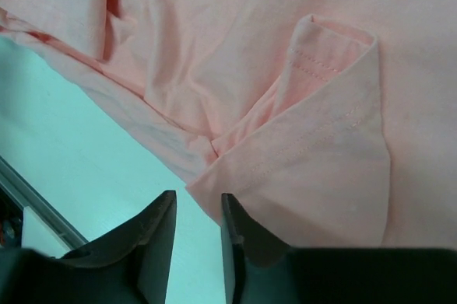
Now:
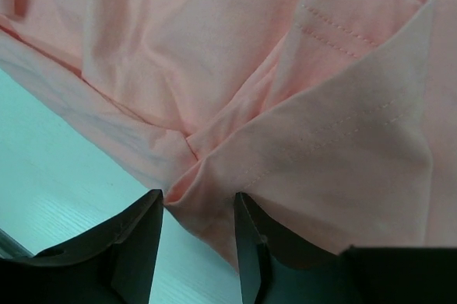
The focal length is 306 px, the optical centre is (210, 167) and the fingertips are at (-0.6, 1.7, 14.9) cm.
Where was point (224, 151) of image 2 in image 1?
[237, 151]
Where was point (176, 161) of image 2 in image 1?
[203, 157]
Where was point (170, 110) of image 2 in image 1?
[203, 123]
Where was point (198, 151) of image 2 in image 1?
[219, 150]
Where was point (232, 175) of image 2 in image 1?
[242, 171]
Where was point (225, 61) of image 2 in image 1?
[242, 88]
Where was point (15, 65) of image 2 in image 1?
[98, 92]
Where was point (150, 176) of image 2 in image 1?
[185, 169]
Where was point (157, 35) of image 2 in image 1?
[197, 72]
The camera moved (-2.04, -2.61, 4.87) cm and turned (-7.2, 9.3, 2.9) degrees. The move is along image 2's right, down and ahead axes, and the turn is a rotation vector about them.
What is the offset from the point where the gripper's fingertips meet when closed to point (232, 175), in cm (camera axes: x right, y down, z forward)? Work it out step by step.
Same point in image 1: (242, 171)
Lens distortion: small
Corrected for the turn = (242, 171) rotated by (7.2, -9.3, -2.9) degrees = (191, 132)
Shift in y = 132 - 175 = -43 px
Pixels from centre = 132 - 167 = -35 px
Depth = (focal length * move down - pixels from centre * move ahead) / shift = (306 * (-2.61) - (-35) * 4.87) / (-43) = (-798.66 - (-170.45)) / (-43) = -628.21 / (-43) = 14.6 cm
Right of the camera = (x - centre x) * depth / focal length = (232 - 210) * 14.6 / 306 = 1.0 cm
Down from the camera = (y - centre y) * depth / focal length = (175 - 167) * 14.6 / 306 = 0.4 cm
From the fingertips = (right, down, depth) - fingertips = (1.0, 0.4, 14.6) - (-0.6, 1.7, 14.9) = (1.6, -1.3, -0.3) cm
Between the fingers? maybe
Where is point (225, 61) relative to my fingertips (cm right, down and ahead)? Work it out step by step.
Same point in image 1: (242, 88)
Lens distortion: small
Corrected for the turn = (242, 88) rotated by (7.2, -9.3, -2.9) degrees = (187, 45)
Shift in x = 187 - 225 = -38 px
Pixels from centre = 187 - 210 = -23 px
Depth = (focal length * move right - pixels from centre * move ahead) / shift = (306 * (-2.04) - (-23) * 4.87) / (-38) = (-624.24 - (-112.01)) / (-38) = -512.23 / (-38) = 13.5 cm
Right of the camera = (x - centre x) * depth / focal length = (225 - 210) * 13.5 / 306 = 0.7 cm
Down from the camera = (y - centre y) * depth / focal length = (61 - 167) * 13.5 / 306 = -4.7 cm
From the fingertips = (right, down, depth) - fingertips = (0.7, -4.7, 13.5) - (-0.6, 1.7, 14.9) = (1.3, -6.4, -1.4) cm
Between the fingers? no
